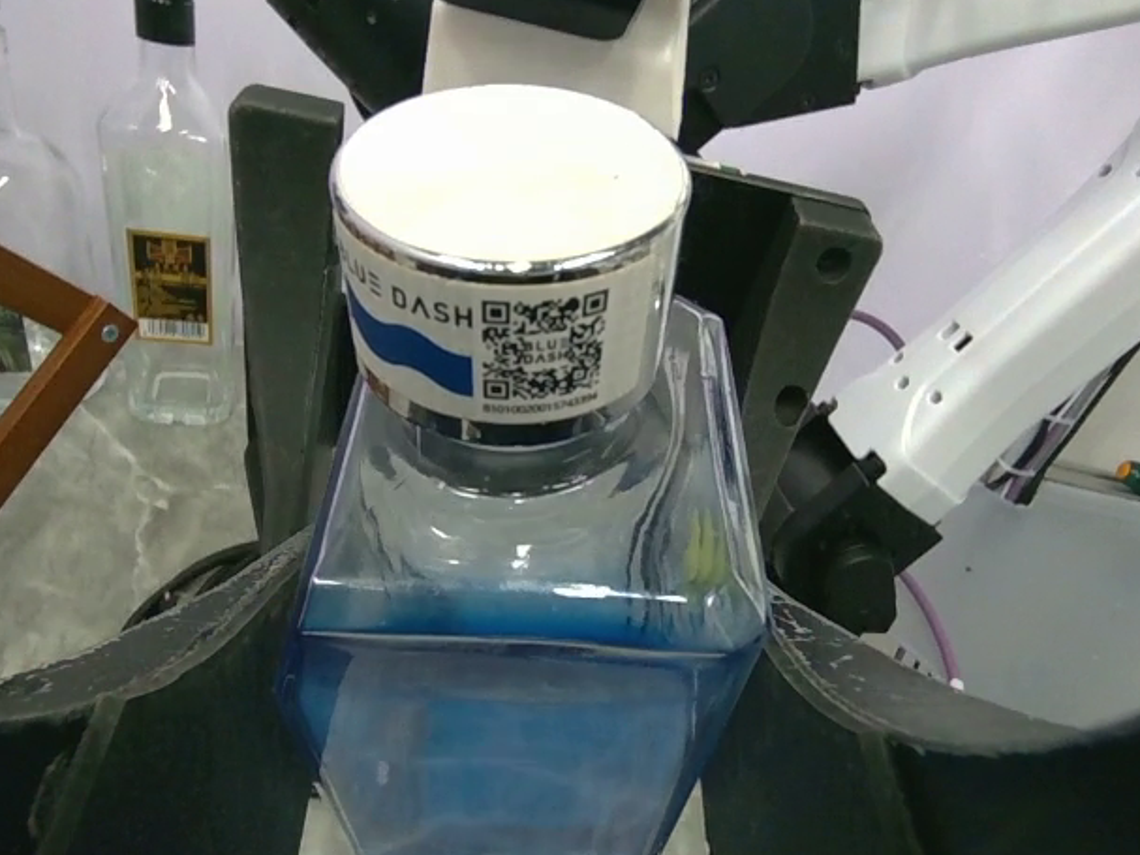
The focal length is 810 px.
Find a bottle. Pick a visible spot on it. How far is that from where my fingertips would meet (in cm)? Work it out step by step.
Where the fingertips would meet: at (516, 545), depth ~ 14.9 cm
Bottle: at (526, 634), depth ~ 8.3 cm
Ahead = object depth - fingertip depth = 8.3 - 14.9 = -6.6 cm
Right of the fingertips ~ 0.4 cm
Down from the fingertips ~ 0.1 cm
Straight-line distance = sqrt(ahead**2 + right**2 + down**2) = sqrt((-6.6)**2 + 0.4**2 + 0.1**2) = 6.6 cm
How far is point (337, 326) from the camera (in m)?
0.171
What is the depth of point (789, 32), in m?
0.220
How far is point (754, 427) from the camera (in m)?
0.187
